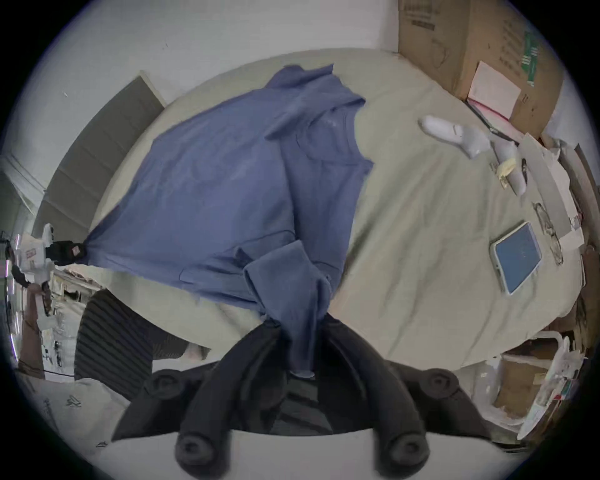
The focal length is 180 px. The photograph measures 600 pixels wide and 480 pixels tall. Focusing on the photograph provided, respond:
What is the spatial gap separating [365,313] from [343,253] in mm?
64

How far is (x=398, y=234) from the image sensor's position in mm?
174

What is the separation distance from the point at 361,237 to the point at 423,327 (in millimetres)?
118

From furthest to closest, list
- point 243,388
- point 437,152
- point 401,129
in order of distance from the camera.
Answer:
point 401,129 → point 437,152 → point 243,388

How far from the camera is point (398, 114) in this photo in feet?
0.788

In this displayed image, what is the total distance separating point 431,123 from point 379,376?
352 millimetres

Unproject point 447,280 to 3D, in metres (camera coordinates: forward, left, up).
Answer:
(0.145, -0.159, -0.044)

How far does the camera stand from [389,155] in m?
0.210

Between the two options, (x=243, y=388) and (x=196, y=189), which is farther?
(x=196, y=189)

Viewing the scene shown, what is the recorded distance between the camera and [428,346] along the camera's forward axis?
0.129m

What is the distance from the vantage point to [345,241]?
0.600ft

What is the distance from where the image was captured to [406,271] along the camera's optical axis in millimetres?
160

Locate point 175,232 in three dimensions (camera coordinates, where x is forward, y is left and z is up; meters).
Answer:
(0.231, 0.192, 0.011)

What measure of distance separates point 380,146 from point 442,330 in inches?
9.78

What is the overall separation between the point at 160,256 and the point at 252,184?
7.20 inches

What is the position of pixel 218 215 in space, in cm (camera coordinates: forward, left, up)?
(21.6, 10.7, 3.3)

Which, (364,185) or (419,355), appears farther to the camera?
(364,185)

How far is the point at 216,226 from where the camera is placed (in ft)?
0.690

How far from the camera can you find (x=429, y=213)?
173 mm

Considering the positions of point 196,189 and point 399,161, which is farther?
point 196,189

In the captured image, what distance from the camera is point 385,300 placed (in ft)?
0.510

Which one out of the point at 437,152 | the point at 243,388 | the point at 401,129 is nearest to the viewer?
the point at 243,388

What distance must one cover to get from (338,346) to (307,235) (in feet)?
0.434
